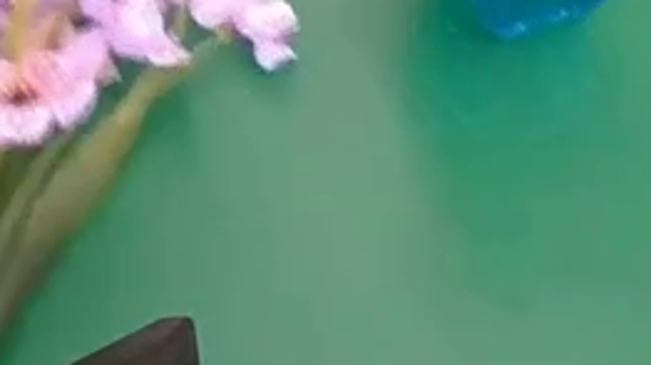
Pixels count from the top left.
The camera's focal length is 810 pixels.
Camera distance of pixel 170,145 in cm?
26.8 centimeters, roughly.

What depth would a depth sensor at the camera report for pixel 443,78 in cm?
Looks like 27.9 centimeters.

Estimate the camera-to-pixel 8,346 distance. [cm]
Estimated at 23.7 centimeters.

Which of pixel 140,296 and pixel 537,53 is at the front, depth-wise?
Looks like pixel 140,296.

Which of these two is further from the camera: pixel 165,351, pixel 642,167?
Pixel 642,167 is more distant.

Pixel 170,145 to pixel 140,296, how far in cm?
approx 5.2 centimeters

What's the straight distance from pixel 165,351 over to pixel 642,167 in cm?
roughly 21.0 centimeters

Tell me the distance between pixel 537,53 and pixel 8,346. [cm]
That's roughly 19.6 centimeters.

